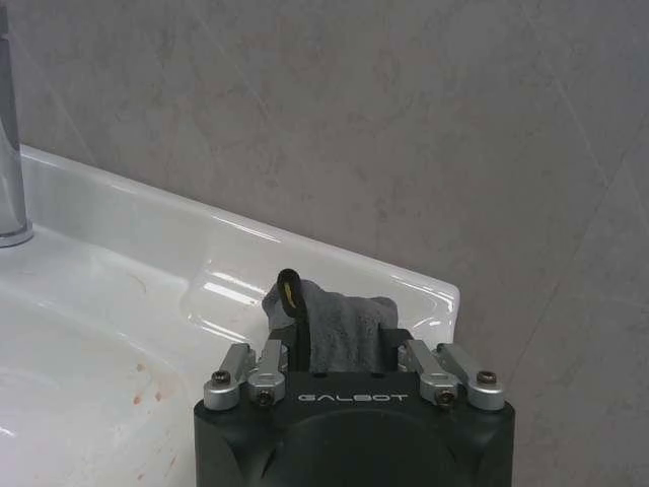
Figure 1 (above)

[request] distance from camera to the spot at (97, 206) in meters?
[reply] about 0.371 metres
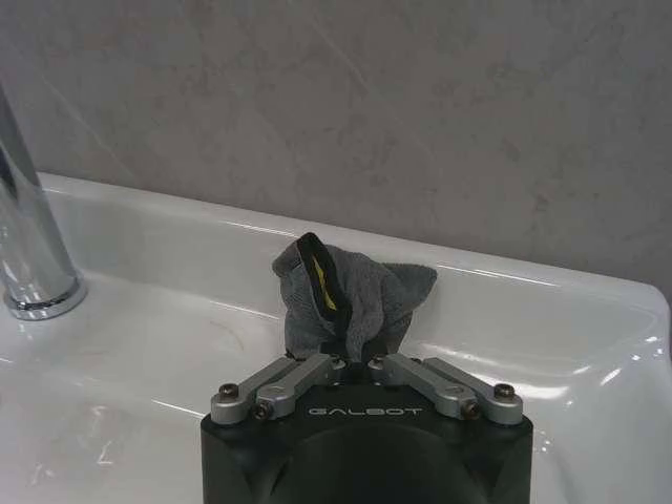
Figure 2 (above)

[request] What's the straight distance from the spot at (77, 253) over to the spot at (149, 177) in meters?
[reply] about 0.085 metres
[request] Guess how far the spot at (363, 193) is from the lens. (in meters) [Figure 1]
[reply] about 0.343 metres
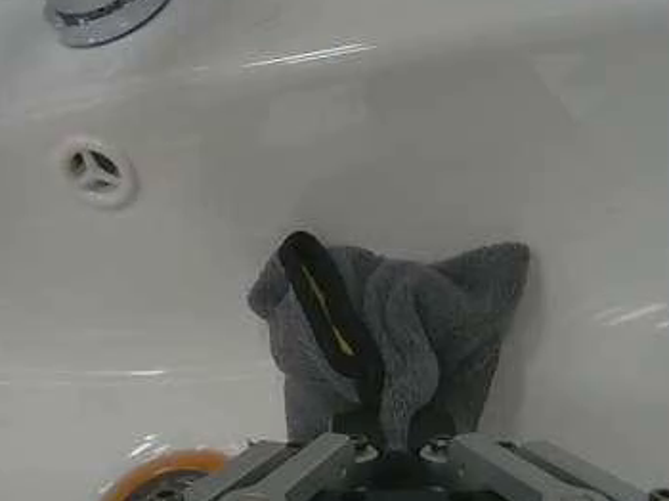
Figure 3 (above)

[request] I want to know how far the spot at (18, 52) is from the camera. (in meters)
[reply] about 0.290 metres
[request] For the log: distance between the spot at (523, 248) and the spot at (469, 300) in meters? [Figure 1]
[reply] about 0.064 metres
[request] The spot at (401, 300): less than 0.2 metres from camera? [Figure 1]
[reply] no
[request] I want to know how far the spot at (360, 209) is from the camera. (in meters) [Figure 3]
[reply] about 0.246 metres
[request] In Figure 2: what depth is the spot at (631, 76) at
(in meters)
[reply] about 0.212 metres
